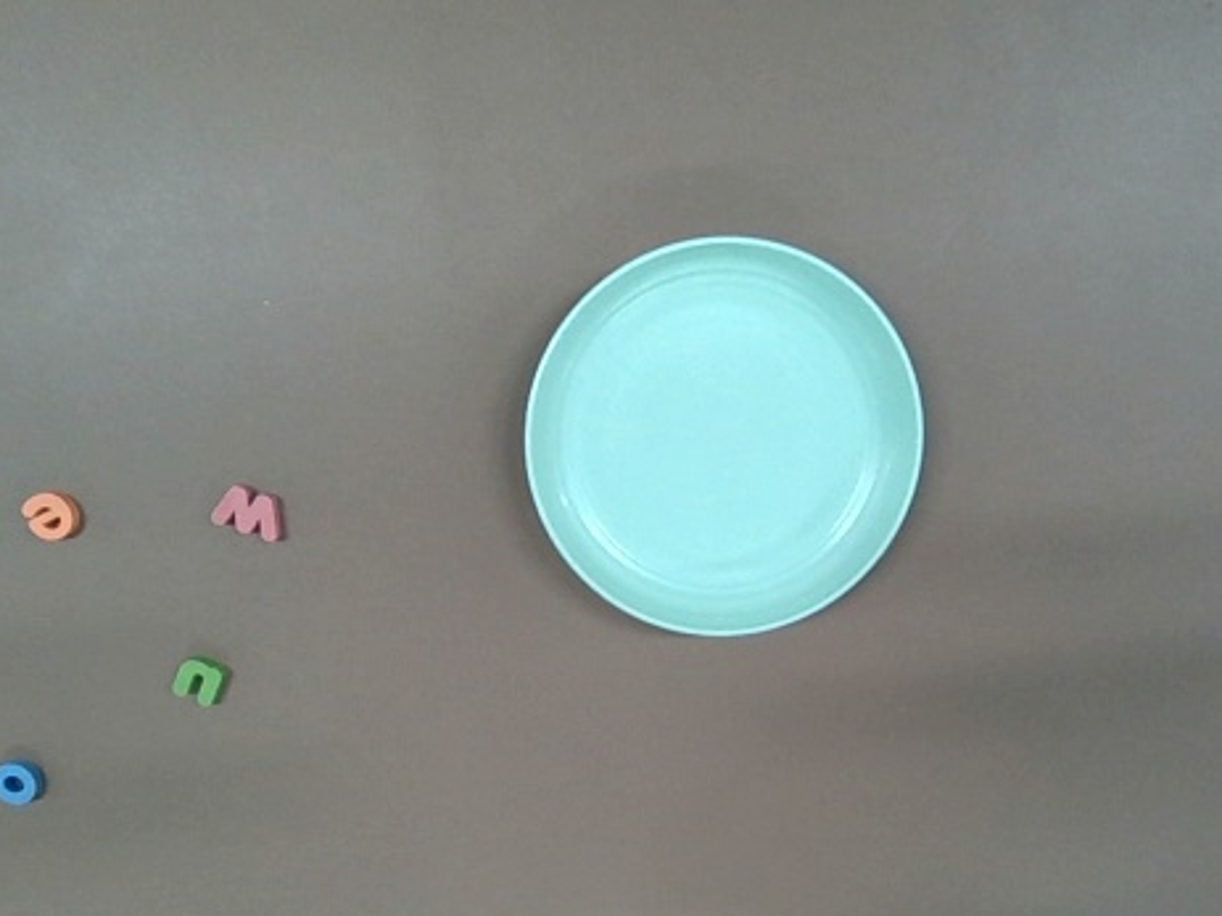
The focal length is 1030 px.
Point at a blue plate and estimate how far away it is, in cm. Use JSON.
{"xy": [724, 405], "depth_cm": 52.7}
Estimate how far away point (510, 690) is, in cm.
57.1
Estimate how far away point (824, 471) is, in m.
0.535
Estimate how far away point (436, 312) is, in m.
0.521
